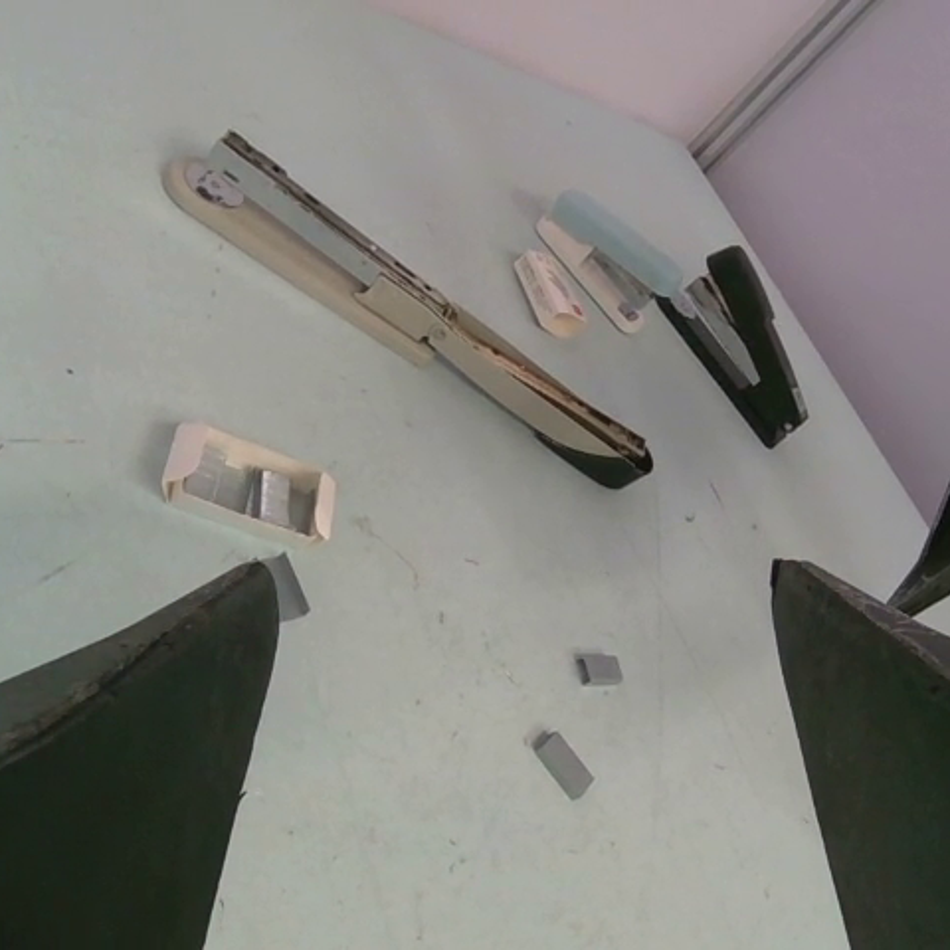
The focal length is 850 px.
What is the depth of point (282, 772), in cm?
28.5
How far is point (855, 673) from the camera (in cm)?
11.2
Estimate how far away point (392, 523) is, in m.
0.376
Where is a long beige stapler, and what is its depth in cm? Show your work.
Location: (234, 189)
Opposite edges: (193, 159), (626, 484)
Size in pixels = √((626 − 193)² + (484 − 159)²) = 541 px
True size ≈ 27.8 cm
Distance from the camera = focal length × true size ÷ size in pixels = 850 × 27.8 ÷ 541 = 43.7 cm
